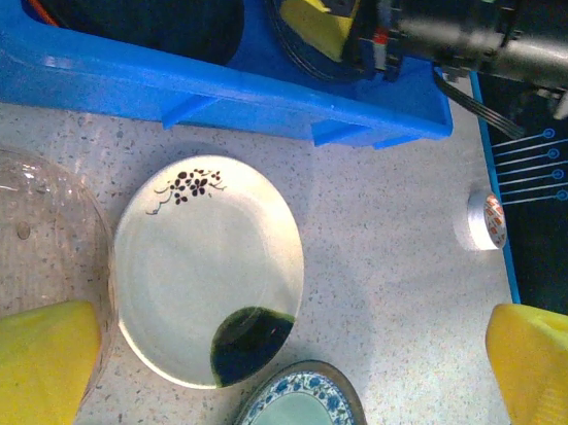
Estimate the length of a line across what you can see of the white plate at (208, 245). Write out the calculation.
Real span ~ 14.7 cm
Opposite edges: (208, 156), (208, 387)
Span in the image = 387 - 156 = 231 px
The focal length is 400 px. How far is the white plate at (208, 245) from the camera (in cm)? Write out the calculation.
Distance from the camera = focal length * real span / span in the image = 400 * 14.7 / 231 = 25.5 cm
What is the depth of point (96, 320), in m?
0.09
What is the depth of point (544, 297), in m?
0.68
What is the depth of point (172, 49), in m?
0.26
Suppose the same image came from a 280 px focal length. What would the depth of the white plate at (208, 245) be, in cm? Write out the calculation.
Distance from the camera = focal length * real span / span in the image = 280 * 14.7 / 231 = 17.8 cm
